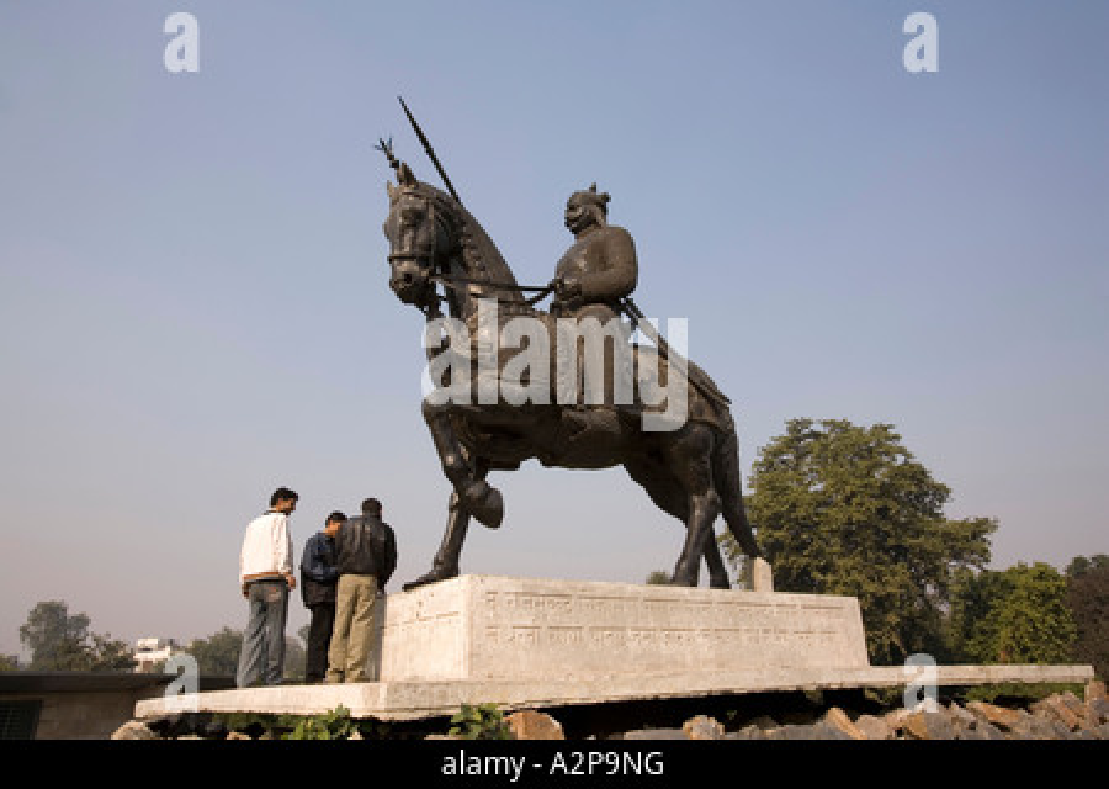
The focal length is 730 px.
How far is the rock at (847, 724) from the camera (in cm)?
612.1
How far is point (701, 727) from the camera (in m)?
5.22
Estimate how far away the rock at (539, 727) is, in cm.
423.4
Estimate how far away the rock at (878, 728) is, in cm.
627.3
